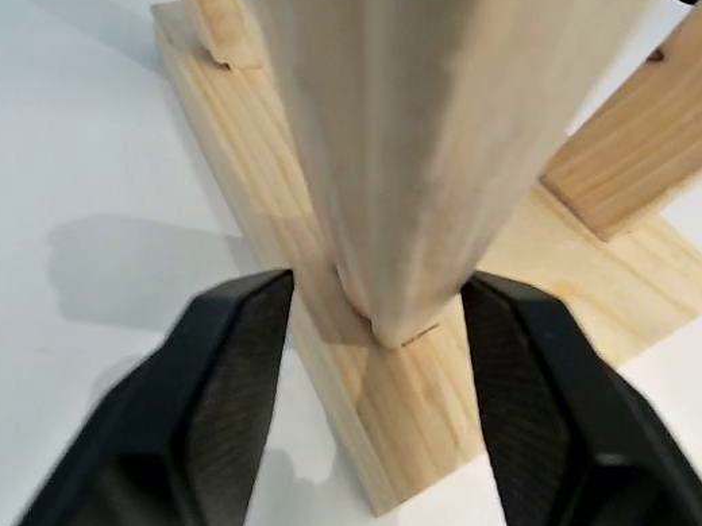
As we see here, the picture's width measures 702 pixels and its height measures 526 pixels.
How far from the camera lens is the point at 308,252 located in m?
0.139

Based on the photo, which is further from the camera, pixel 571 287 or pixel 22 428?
pixel 571 287

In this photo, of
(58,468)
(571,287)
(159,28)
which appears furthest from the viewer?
(159,28)

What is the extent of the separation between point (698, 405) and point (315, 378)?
12.4 cm

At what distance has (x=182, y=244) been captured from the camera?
6.04 inches

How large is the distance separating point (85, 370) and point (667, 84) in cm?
20.2

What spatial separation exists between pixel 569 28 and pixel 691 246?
0.160 meters

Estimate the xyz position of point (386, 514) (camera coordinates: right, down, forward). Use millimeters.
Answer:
(9, 65, 106)

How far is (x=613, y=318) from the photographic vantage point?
0.138 meters

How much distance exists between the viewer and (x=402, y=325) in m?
0.109

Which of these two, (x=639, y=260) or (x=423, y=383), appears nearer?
(x=423, y=383)

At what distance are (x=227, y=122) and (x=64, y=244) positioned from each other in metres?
0.075

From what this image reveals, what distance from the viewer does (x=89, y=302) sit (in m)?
0.136

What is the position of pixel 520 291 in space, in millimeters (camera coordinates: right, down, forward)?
(32, 5, 76)

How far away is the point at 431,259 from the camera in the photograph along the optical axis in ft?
0.241

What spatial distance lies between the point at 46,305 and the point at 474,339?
5.23 inches

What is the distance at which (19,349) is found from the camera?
126mm

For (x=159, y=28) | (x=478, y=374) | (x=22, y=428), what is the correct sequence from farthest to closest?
(x=159, y=28) → (x=22, y=428) → (x=478, y=374)

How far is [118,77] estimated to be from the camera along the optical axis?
211mm

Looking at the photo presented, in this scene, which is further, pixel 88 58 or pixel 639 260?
pixel 88 58

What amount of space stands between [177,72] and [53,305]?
0.385 ft

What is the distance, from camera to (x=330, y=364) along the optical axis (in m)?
0.117

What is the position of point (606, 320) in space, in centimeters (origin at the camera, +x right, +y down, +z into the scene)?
(8.8, 2.0, 13.8)
